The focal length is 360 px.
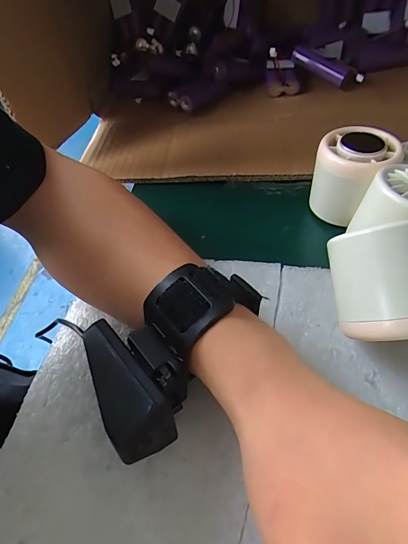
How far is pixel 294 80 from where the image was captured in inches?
15.39

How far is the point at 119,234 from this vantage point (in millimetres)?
211

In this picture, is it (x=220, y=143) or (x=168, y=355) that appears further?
(x=220, y=143)

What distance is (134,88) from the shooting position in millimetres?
415

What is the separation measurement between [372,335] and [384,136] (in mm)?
160

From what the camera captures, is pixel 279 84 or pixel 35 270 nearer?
pixel 279 84

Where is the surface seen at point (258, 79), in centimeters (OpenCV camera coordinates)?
(6.2, -21.7, 40.8)

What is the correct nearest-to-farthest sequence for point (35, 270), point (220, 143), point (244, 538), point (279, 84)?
1. point (244, 538)
2. point (220, 143)
3. point (279, 84)
4. point (35, 270)

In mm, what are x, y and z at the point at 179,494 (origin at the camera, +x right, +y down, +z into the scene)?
(-12, 105, 171)

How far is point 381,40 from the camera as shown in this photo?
0.411 metres

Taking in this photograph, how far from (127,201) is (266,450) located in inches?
6.65

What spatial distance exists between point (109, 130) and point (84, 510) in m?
0.354

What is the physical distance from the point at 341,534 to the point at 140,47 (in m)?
0.476

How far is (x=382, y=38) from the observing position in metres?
0.406

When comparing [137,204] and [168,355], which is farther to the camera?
[137,204]

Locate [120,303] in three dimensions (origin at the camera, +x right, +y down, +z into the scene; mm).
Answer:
(-47, 18, 201)

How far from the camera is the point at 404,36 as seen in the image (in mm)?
400

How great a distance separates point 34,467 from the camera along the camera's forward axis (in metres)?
0.182

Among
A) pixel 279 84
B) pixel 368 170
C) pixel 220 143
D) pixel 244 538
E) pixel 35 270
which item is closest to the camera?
pixel 244 538

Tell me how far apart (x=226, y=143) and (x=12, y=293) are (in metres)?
1.118

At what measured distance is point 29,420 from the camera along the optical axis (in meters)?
0.199

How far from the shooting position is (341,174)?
0.246 metres
